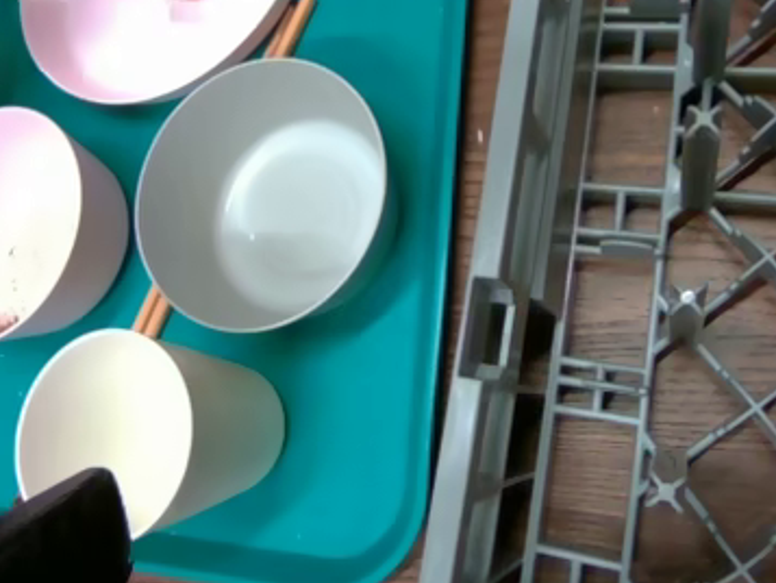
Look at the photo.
Operator: What lateral offset separates the white cup at (x=144, y=407) from the gripper's fingertips in cm? Just the number. Positive means left.
Robot: 11.6
Operator: What's the depth of the white cup at (x=144, y=407) in this frame in cm? Just the number.
Robot: 25.8
